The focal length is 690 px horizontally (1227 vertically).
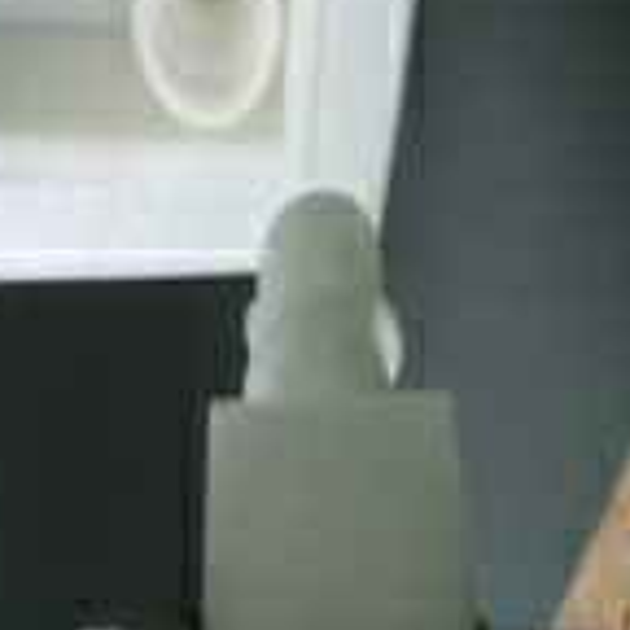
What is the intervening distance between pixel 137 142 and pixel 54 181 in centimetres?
2.1

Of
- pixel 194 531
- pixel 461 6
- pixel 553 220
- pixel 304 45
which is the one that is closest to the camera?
pixel 304 45

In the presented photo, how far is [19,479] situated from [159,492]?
5.3 cm

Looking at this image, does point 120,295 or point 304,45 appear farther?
point 120,295

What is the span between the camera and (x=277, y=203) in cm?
18.1

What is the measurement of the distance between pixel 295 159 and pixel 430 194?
6.8cm

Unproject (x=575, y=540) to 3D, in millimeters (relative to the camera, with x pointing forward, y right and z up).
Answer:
(343, 127, -62)

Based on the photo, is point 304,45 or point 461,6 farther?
point 461,6

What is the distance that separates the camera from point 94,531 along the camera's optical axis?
283mm

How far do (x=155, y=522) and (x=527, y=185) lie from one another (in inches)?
6.47

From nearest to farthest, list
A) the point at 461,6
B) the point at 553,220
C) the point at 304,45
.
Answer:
the point at 304,45 < the point at 461,6 < the point at 553,220

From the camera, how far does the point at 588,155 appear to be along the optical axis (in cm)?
23.1

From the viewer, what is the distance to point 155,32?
6.14 inches

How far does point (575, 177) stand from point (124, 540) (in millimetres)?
192

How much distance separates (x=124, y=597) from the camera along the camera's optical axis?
307 millimetres

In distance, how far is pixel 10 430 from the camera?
0.812 ft

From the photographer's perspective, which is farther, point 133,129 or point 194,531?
point 194,531

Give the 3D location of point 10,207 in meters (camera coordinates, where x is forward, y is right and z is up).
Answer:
(0.167, -0.075, 0.015)

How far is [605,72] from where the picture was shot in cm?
21.7

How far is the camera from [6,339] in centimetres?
22.8

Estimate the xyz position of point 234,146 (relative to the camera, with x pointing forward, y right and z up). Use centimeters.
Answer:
(17.1, -2.0, 2.4)

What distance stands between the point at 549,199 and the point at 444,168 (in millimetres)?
40

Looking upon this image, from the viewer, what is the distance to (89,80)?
0.562ft
